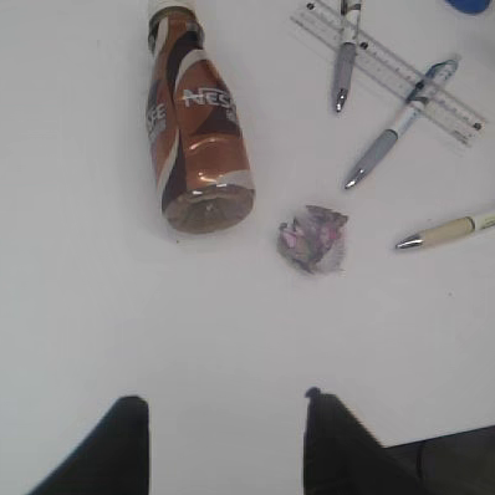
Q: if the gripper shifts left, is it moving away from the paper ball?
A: yes
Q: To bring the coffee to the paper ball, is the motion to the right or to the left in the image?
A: right
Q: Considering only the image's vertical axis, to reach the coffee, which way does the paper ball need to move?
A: up
